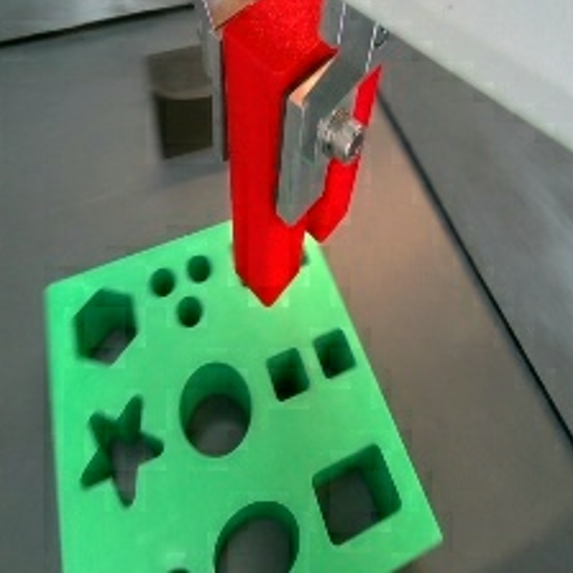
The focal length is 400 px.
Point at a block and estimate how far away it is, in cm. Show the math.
Pixel: (139, 346)
Edges: (51, 411), (378, 393)
Size in pixels = √((378 - 51)² + (411 - 393)²) = 327 px
Actual size ≈ 23.8 cm
Distance = focal length · actual size / size in pixels = 400 · 23.8 / 327 = 29.1 cm
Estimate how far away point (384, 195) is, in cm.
44.5
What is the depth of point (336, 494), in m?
0.306
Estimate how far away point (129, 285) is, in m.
0.333
